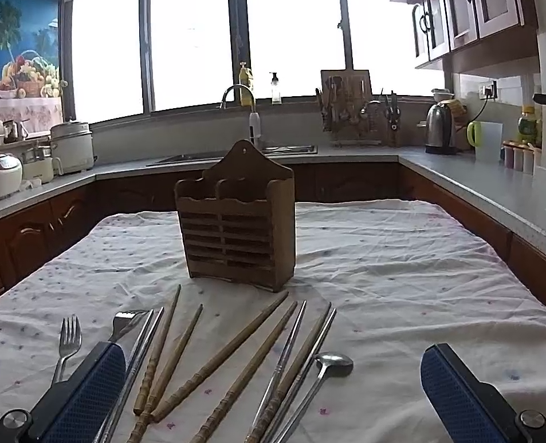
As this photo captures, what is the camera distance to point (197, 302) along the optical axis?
1.390ft

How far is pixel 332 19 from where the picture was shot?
1965mm

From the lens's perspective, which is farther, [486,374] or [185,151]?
[185,151]

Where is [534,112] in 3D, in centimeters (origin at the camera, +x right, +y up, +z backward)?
(101.3, 44.1, -104.8)

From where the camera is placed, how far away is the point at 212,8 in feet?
6.602

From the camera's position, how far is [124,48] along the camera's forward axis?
2.120 m

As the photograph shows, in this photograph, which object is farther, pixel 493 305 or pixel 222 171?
pixel 222 171

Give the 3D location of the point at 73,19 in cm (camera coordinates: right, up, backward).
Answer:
(-151.8, 157.7, -206.5)

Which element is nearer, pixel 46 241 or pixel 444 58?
pixel 46 241

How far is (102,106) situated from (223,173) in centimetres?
223.8

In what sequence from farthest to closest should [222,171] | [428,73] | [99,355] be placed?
1. [428,73]
2. [222,171]
3. [99,355]

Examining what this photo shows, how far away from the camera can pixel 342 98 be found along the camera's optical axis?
5.719 feet

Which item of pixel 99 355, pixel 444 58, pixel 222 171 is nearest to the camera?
pixel 99 355

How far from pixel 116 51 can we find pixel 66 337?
2413 millimetres

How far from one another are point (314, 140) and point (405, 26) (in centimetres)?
100.3

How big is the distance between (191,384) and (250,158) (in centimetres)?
31.2

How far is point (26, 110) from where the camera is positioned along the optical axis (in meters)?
1.791

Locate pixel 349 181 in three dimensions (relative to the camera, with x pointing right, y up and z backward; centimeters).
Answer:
(32.9, 17.5, -148.8)

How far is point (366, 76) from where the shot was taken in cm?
179.7

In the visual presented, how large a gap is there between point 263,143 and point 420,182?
1.031 meters

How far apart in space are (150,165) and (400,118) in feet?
4.293

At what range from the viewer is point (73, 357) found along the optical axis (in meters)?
0.311

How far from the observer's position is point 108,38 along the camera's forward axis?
2.103 m
